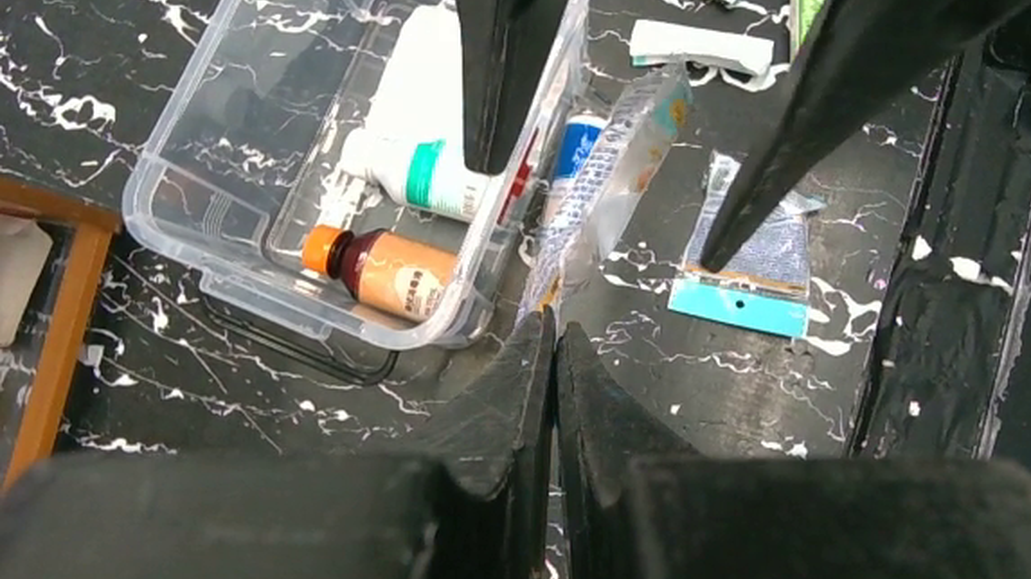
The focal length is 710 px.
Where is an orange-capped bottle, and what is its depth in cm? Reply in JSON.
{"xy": [389, 270], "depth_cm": 38.4}
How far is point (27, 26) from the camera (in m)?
0.473
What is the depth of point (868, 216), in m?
0.424
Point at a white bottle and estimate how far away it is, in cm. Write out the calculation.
Position in the image: (425, 175)
Edges: (405, 204), (423, 142)
Span in pixels = √((423 − 405)² + (204 − 142)²) = 65 px
Real span ≈ 3.7 cm
Depth = focal length × real span / span in pixels = 710 × 3.7 / 65 = 40.4 cm
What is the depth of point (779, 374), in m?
0.410
